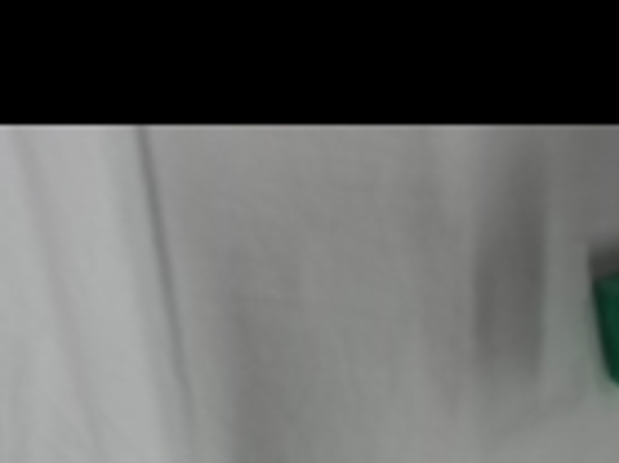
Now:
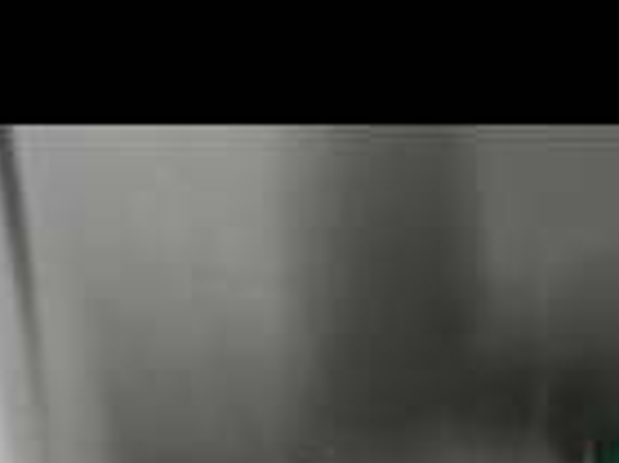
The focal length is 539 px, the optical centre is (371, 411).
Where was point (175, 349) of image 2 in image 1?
[354, 240]
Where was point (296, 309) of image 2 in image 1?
[427, 209]
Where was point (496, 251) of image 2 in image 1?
[554, 162]
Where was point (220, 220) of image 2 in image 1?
[381, 156]
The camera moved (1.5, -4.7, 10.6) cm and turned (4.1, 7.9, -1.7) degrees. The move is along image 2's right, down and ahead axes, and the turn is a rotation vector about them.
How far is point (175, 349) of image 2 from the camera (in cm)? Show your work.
Match in image 1: (354, 240)
Lens distortion: small
Corrected for the turn = (354, 240) rotated by (-4.1, -7.9, 1.7) degrees = (284, 278)
Shift in x = 284 - 175 = 109 px
Pixels from centre = 284 - 371 = -87 px
Depth = (focal length * move right - pixels from centre * move ahead) / shift = (539 * 1.5 - (-87) * 10.6) / 109 = (808.5 - (-922.2)) / 109 = 1730.7 / 109 = 15.9 cm
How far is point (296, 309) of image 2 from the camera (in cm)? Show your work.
Match in image 1: (427, 209)
Lens distortion: small
Corrected for the turn = (427, 209) rotated by (-4.1, -7.9, 1.7) degrees = (357, 254)
Shift in x = 357 - 296 = 61 px
Pixels from centre = 357 - 371 = -14 px
Depth = (focal length * move right - pixels from centre * move ahead) / shift = (539 * 1.5 - (-14) * 10.6) / 61 = (808.5 - (-148.4)) / 61 = 956.9 / 61 = 15.7 cm
